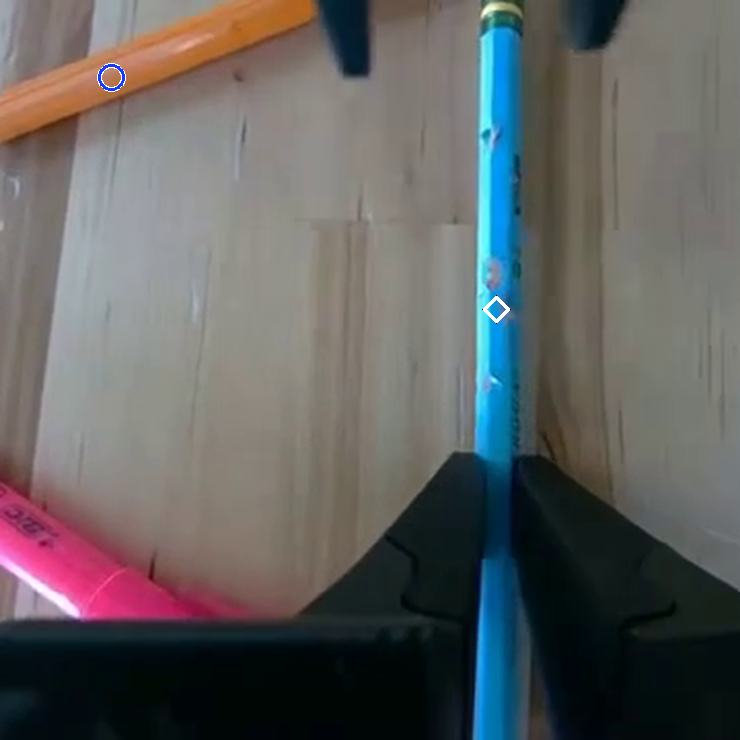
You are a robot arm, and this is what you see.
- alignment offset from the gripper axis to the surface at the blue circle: Left 6.3 cm; up 6.4 cm
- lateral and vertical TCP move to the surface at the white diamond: Left 0.3 cm; up 3.2 cm
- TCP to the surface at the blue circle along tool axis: 1.7 cm
